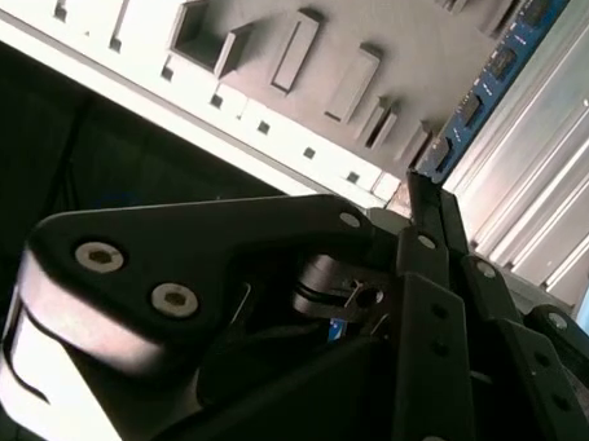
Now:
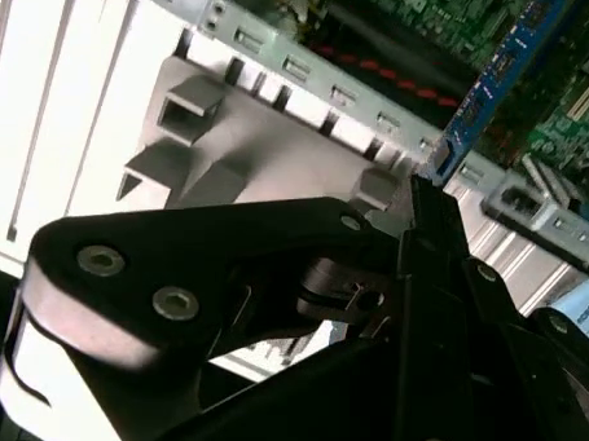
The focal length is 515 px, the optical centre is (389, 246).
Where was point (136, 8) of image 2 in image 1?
out of view
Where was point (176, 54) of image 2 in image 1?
out of view
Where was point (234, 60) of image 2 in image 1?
out of view
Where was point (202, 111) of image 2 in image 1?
out of view
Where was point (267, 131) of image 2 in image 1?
out of view
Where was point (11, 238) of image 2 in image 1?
[59, 13]
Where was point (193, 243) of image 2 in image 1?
on the gripper
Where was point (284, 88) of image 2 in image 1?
out of view
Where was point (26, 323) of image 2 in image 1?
on the gripper
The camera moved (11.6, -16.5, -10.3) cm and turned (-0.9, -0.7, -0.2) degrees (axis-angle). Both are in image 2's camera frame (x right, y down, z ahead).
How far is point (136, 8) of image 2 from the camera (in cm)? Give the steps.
Same point in image 1: out of view, so can't triangulate
Depth: about 36.0 cm
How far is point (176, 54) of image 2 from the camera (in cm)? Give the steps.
Same point in image 1: out of view, so can't triangulate
Depth: about 37.6 cm
